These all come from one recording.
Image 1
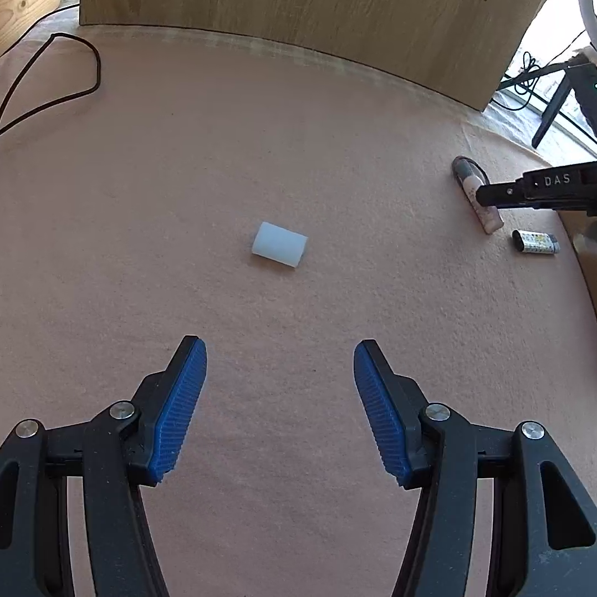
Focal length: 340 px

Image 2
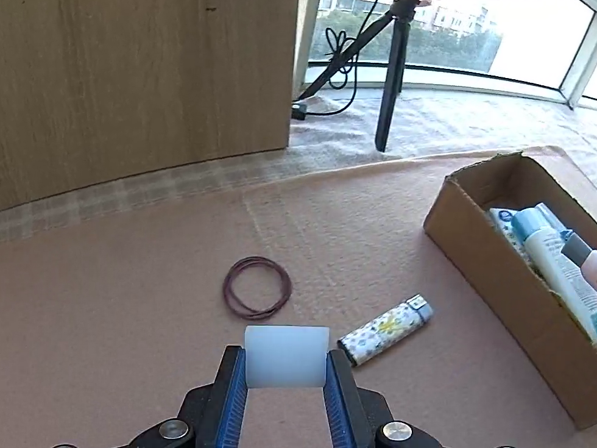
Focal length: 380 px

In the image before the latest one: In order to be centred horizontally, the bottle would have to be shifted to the left.
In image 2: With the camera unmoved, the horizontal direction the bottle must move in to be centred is left.
